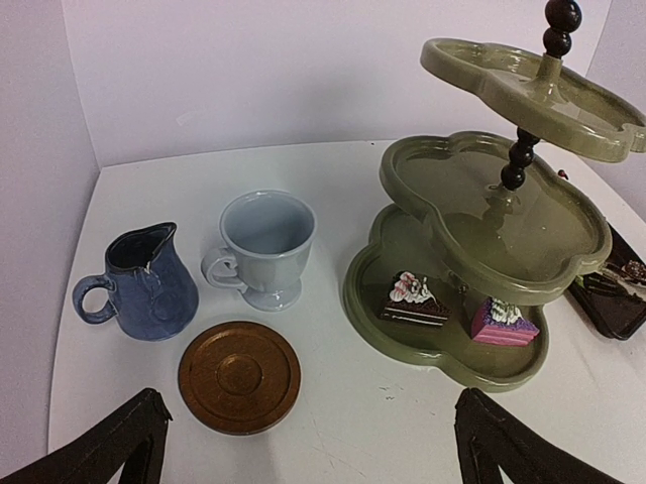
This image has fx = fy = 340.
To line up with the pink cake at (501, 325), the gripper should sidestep right.
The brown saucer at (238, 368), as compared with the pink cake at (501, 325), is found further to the left in the image.
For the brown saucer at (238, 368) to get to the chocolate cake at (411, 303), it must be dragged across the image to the right.
